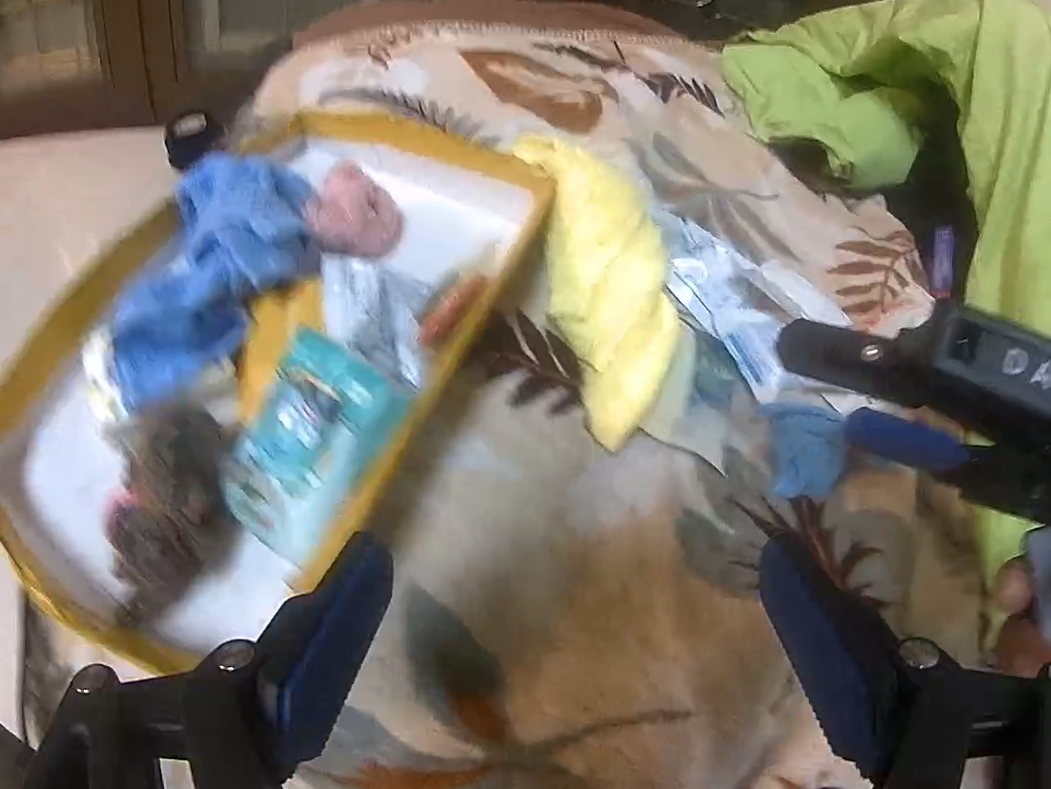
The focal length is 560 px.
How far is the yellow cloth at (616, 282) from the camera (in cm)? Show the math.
True span ~ 6.0 cm
Endpoints: (549, 297), (667, 271)
Span in pixels = sqrt((667 - 549)**2 + (297 - 271)**2) = 121 px
Distance from the camera = focal length * true span / span in pixels = 560 * 6.0 / 121 = 27.8 cm
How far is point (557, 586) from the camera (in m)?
0.215
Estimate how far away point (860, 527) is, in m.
0.258
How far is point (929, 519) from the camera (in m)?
0.284
